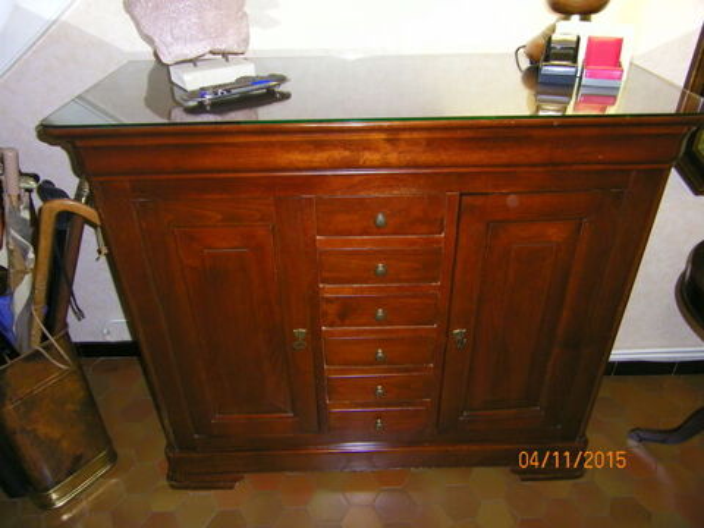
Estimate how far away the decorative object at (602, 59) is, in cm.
119.9
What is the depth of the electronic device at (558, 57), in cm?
122.2
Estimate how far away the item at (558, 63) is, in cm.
122.2
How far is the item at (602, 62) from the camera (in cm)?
119.9
